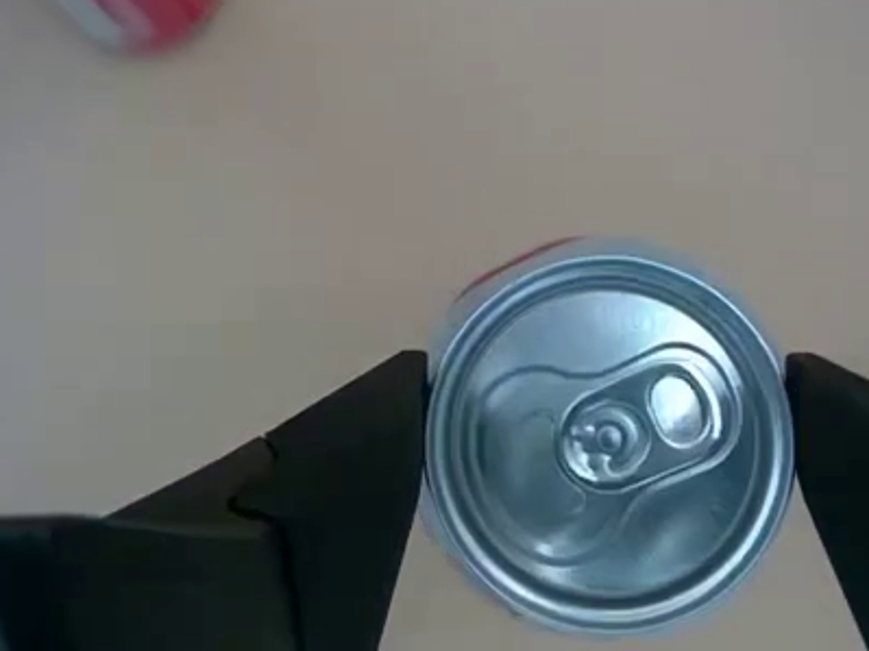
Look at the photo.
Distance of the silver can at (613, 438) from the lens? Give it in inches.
3.8 inches
